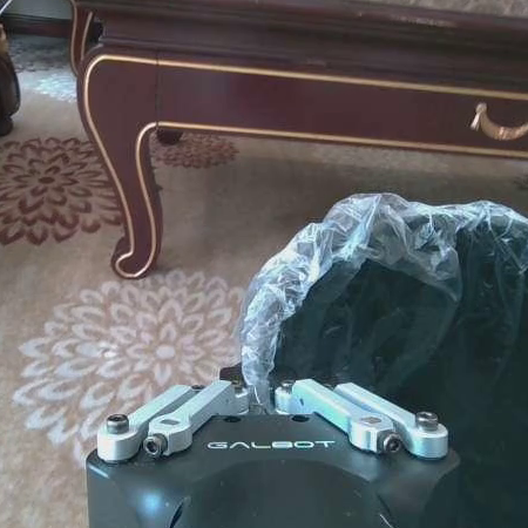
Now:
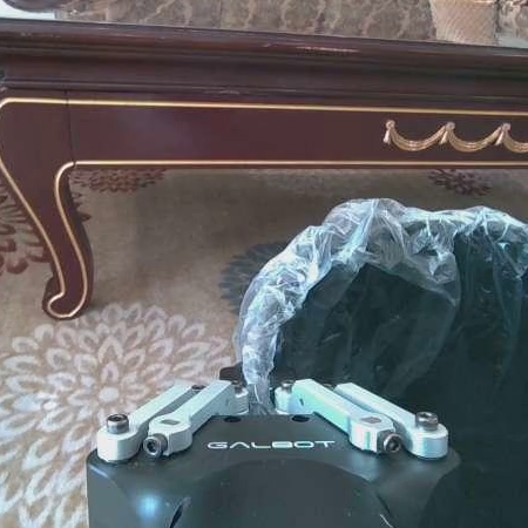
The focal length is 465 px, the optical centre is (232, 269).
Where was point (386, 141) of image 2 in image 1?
[474, 127]
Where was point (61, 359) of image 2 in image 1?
[124, 314]
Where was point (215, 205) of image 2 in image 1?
[284, 189]
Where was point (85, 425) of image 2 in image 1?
[140, 376]
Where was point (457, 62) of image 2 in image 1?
out of view
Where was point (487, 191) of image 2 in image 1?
out of view
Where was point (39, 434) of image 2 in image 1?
[97, 379]
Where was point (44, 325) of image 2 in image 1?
[110, 282]
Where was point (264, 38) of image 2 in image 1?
[358, 6]
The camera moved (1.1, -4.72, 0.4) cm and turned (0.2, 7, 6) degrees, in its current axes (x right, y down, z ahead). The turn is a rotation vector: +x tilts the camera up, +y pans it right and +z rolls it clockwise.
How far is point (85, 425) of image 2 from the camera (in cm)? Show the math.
In image 1: (140, 376)
Lens distortion: small
Without the rotation = (140, 376) rotated by (-0.2, -7, -6) degrees = (92, 393)
Parallax in y = 393 - 425 = -32 px
Pixels from centre = 393 - 269 = 124 px
Depth = (focal length × move down - pixels from centre × move ahead) / parallax = (465 × (-4.72) - 124 × 0.4) / (-32) = (-2194.8 - 49.6) / (-32) = -2244.4 / (-32) = 70.1 cm
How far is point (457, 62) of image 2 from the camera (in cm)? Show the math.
In image 1: out of view, so can't triangulate
Depth by eye ≈ 69.1 cm
